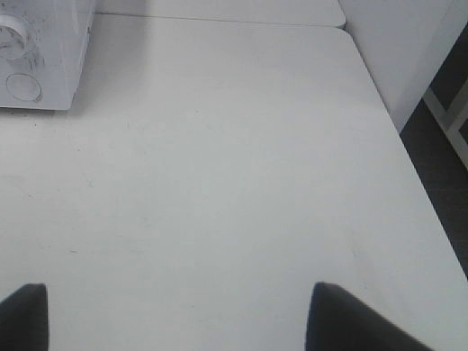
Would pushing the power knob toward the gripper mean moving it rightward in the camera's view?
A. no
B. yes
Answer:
B
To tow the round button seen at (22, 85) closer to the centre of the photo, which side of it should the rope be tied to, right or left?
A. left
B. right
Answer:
B
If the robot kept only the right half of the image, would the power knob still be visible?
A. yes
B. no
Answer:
B
